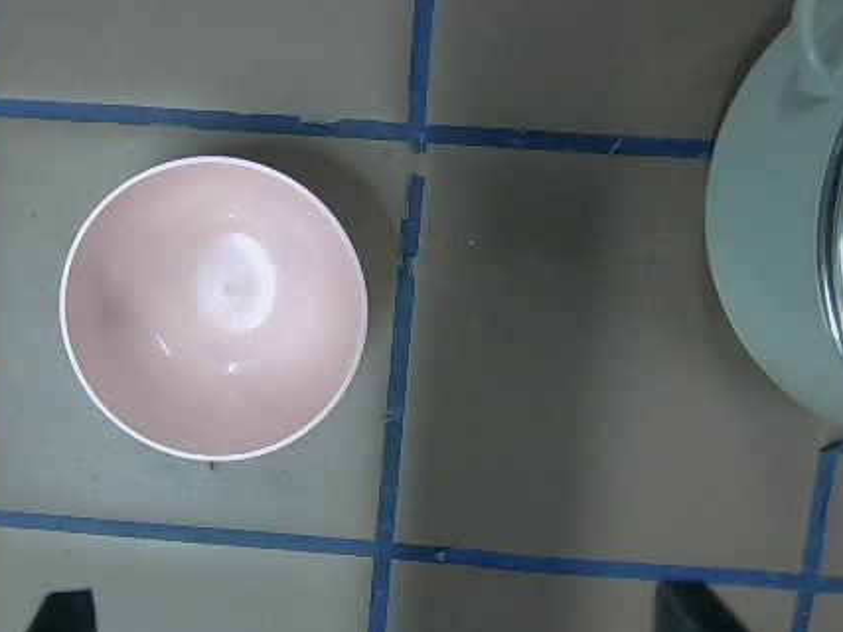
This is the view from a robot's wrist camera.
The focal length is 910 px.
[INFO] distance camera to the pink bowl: 0.50 m
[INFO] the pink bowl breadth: 0.15 m
